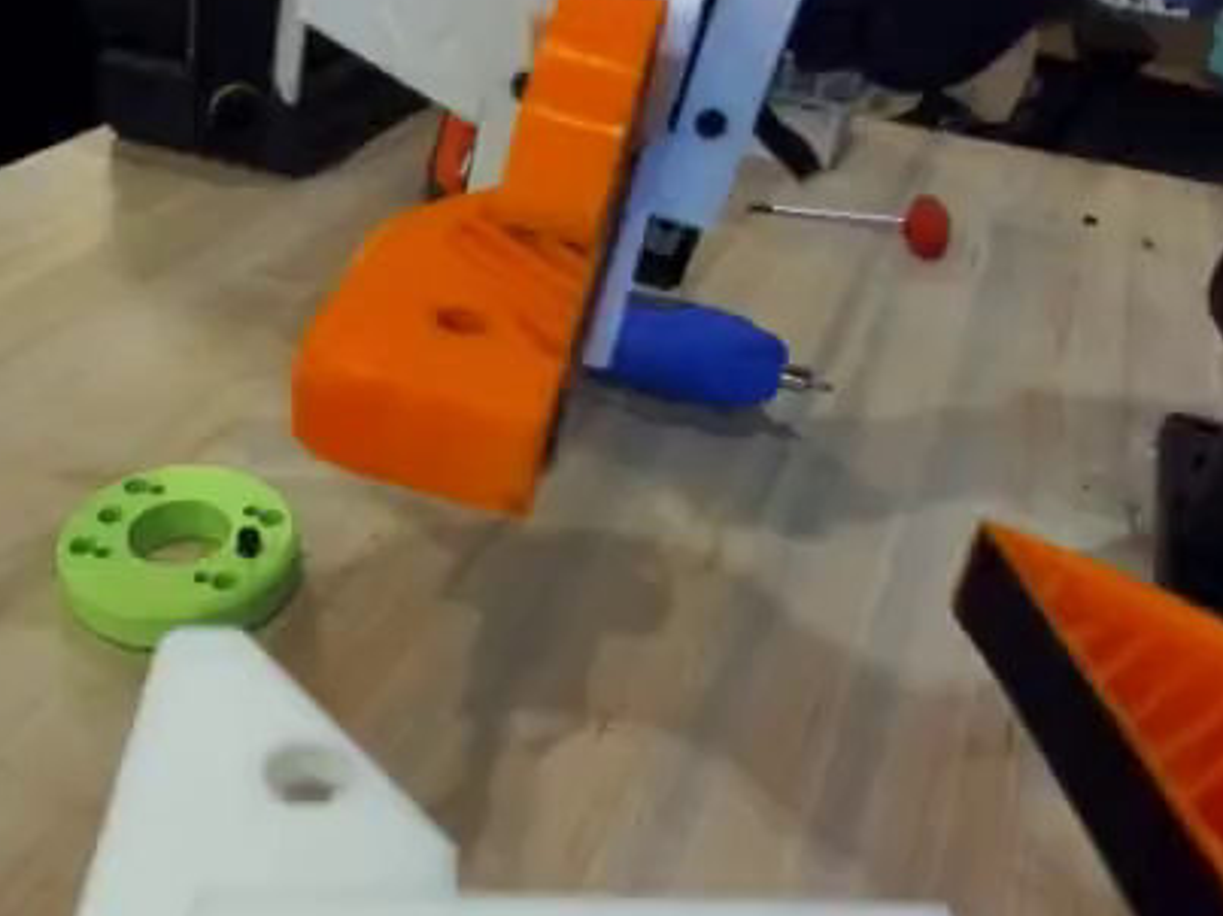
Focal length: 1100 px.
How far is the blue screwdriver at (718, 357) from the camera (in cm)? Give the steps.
Physical size ≈ 4.3 cm
Edges: (709, 405), (728, 312)
Size in pixels = √((728 − 709)² + (405 − 312)²) = 95 px
Depth = focal length × physical size ÷ size in pixels = 1100 × 4.3 ÷ 95 = 49.8 cm
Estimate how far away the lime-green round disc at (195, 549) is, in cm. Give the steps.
Physical size ≈ 8.4 cm
Edges: (62, 576), (294, 529)
Size in pixels = √((294 − 62)² + (576 − 529)²) = 237 px
Depth = focal length × physical size ÷ size in pixels = 1100 × 8.4 ÷ 237 = 39.0 cm
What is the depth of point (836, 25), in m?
0.300
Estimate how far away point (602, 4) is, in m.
0.205
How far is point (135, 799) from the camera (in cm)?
12.6
